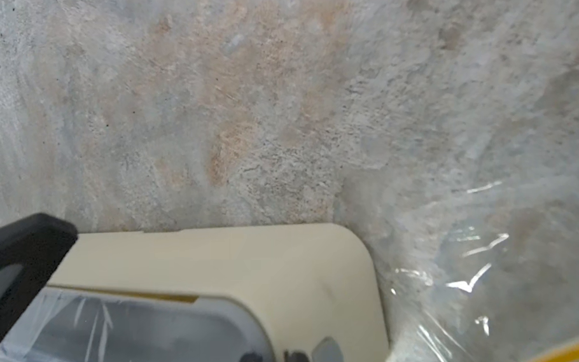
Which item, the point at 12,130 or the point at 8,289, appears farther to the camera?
the point at 12,130

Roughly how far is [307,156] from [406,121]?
39 mm

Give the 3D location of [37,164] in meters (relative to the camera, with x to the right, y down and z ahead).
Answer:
(-0.160, -0.011, 0.271)

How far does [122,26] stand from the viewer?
0.20 m

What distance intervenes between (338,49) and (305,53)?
0.01 m

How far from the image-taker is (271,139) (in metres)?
0.17

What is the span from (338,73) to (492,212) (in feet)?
0.20

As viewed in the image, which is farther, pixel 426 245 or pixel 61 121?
pixel 61 121

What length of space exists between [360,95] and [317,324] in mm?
69

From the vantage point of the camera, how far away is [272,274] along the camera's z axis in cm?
11.2

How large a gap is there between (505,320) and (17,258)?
13.6 cm

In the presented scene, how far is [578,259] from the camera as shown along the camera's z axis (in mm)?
117

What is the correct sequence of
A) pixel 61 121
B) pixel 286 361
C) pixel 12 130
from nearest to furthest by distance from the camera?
pixel 286 361 → pixel 61 121 → pixel 12 130

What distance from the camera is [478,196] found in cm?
12.7

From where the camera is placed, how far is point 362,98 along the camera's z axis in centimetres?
14.1

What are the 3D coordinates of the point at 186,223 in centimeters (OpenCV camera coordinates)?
(-4.8, 1.7, 20.2)

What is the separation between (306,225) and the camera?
15.5 cm

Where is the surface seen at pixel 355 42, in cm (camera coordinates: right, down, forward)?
(2.2, -4.3, 13.8)

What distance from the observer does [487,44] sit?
117 mm

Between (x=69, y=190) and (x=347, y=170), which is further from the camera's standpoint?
(x=69, y=190)

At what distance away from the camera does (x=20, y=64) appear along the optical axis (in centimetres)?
26.3

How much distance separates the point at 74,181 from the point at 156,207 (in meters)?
0.07

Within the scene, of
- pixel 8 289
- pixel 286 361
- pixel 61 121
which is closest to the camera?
pixel 286 361
